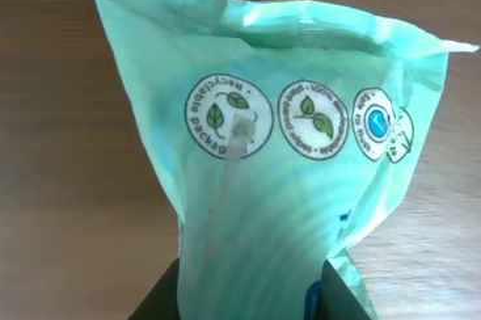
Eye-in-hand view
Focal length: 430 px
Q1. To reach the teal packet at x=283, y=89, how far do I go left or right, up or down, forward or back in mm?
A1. 8 mm to the right, then 41 mm up, then 12 mm forward

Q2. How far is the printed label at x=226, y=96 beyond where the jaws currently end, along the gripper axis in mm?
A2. roughly 8 mm

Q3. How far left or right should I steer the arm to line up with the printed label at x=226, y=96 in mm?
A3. 4 mm to the left

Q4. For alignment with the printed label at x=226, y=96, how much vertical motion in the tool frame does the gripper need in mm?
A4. 41 mm up

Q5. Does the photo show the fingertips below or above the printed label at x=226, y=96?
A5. below

